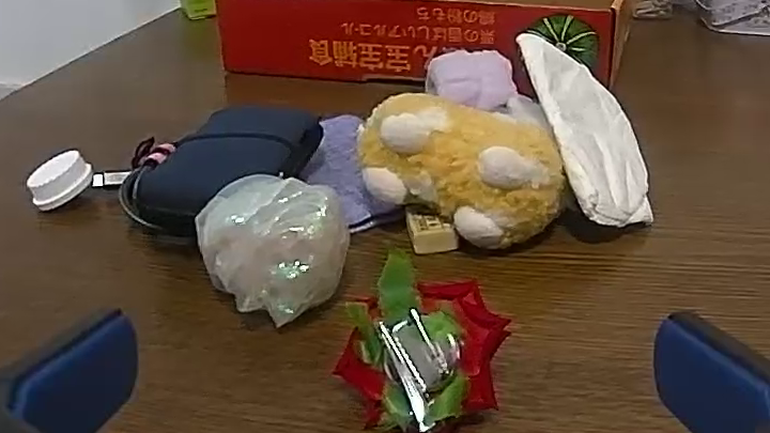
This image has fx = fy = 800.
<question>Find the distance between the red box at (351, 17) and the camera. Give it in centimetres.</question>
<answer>Roughly 60.4 centimetres.</answer>
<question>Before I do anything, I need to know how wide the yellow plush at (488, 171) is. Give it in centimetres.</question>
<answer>Roughly 5.5 centimetres.</answer>
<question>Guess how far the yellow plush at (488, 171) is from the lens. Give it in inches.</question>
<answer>Roughly 14.1 inches.</answer>
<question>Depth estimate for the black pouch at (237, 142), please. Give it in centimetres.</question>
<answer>Roughly 41.3 centimetres.</answer>
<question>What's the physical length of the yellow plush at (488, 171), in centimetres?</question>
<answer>Roughly 10.0 centimetres.</answer>
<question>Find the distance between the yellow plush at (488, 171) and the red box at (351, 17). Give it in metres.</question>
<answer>Roughly 0.279 metres.</answer>
